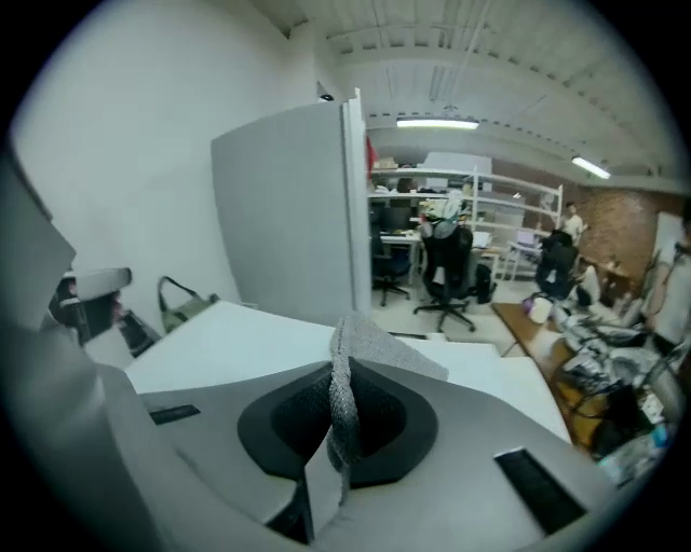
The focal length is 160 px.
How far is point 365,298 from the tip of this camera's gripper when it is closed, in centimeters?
45.9

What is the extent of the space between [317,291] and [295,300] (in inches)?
4.54

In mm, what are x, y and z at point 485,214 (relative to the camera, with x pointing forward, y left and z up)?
(2585, -2799, 1234)

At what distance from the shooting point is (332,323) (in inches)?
25.77

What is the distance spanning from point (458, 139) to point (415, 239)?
2.45m

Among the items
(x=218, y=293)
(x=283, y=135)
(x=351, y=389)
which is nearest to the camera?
(x=351, y=389)

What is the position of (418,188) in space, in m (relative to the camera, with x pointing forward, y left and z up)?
(2.969, -1.490, 1.794)

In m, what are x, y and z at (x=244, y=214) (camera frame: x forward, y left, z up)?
(0.537, 0.379, 0.231)

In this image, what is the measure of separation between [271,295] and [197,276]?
352 mm

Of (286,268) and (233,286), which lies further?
(233,286)

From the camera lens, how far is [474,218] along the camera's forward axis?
8.459 feet

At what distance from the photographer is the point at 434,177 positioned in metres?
2.82

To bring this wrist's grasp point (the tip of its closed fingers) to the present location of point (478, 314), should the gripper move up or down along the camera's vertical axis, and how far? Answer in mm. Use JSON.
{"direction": "down", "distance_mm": 435}

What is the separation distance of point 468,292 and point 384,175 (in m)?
2.77

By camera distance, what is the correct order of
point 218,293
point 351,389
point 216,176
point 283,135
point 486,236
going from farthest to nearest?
point 486,236, point 218,293, point 216,176, point 283,135, point 351,389

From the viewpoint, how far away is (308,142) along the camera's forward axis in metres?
0.41

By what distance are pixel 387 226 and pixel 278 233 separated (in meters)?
2.64

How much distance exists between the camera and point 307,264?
57.1 centimetres

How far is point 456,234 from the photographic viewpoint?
127.7cm

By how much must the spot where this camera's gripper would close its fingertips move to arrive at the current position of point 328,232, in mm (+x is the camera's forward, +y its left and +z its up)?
(403, 47, 190)

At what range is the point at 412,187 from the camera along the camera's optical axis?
9.613ft

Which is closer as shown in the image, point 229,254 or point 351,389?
point 351,389

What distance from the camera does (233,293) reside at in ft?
2.48

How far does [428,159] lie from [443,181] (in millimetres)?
556

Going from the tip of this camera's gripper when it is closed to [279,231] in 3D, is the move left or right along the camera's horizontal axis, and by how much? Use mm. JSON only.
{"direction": "left", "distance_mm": 226}

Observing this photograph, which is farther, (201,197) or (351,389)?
(201,197)

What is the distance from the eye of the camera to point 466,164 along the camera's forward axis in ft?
8.22
